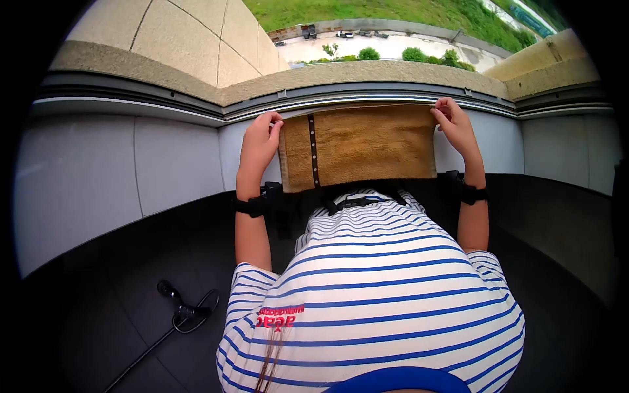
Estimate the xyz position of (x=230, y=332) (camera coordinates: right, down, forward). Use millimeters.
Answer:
(-113, 152, 200)

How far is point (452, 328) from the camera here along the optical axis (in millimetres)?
130

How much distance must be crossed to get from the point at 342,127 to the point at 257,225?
0.26 metres

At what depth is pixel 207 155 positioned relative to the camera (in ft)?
1.26

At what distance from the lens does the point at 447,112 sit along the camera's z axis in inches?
12.08

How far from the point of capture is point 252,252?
36.0cm

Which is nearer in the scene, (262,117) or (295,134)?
(262,117)

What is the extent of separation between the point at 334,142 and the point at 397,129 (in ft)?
0.45

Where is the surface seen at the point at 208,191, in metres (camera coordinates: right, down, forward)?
(-0.247, -0.041, 0.393)

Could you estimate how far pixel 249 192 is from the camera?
13.28 inches

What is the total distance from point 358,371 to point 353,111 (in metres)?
0.42

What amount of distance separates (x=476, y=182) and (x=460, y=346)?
0.30 meters

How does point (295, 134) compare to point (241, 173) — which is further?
point (295, 134)

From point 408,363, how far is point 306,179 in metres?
0.37

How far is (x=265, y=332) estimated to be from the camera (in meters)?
0.17

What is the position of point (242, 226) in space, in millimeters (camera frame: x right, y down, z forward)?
(-145, 29, 354)

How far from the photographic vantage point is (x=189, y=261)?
2.184 ft

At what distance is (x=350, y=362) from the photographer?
0.13 metres

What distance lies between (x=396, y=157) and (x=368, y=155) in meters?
0.06

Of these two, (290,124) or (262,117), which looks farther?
(290,124)

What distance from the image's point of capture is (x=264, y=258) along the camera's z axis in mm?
378
